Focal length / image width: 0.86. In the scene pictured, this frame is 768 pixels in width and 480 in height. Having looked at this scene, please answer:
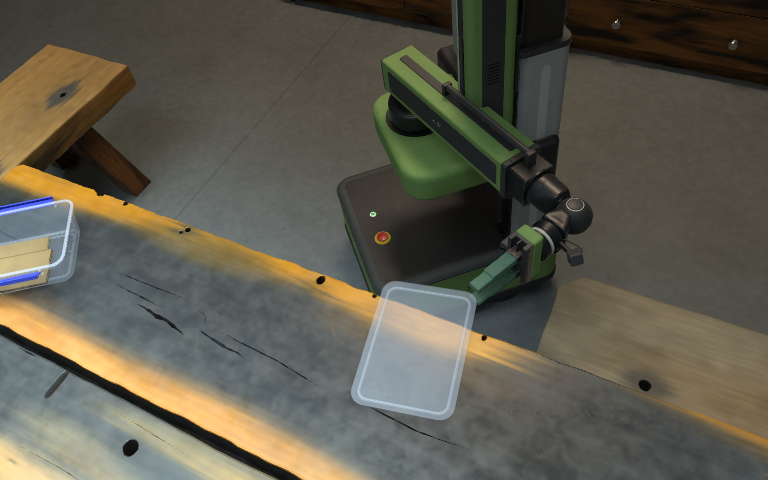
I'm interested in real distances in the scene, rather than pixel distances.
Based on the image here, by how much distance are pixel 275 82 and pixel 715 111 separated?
5.812 feet

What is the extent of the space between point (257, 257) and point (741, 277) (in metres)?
1.52

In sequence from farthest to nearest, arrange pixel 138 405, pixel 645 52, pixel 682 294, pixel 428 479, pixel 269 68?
1. pixel 269 68
2. pixel 645 52
3. pixel 682 294
4. pixel 138 405
5. pixel 428 479

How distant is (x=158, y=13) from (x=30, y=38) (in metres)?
0.66

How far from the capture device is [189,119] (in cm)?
281.2

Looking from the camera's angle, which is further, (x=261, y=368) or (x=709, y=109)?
(x=709, y=109)

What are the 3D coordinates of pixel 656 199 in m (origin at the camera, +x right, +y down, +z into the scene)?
(0.925, -0.137, 2.259)

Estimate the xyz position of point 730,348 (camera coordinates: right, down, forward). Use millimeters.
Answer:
(745, 233, 1430)

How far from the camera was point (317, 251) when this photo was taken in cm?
229.2

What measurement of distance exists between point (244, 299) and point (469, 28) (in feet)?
2.24

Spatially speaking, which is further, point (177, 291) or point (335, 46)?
point (335, 46)

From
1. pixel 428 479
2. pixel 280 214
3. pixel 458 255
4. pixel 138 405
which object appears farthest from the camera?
pixel 280 214

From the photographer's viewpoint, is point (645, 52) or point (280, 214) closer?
point (280, 214)

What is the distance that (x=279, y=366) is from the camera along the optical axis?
1179 mm

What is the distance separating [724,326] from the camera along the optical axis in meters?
1.46

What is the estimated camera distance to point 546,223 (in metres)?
1.25

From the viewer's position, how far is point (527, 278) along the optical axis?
1274 mm

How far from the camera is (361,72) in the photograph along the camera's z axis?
2873mm

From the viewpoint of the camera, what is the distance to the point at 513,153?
1.36 m

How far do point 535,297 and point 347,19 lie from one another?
173.4 cm

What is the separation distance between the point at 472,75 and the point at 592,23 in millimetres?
1508

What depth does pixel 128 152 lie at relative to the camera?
2727 millimetres

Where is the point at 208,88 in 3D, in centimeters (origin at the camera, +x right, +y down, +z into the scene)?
(-77.2, -66.7, 292.9)
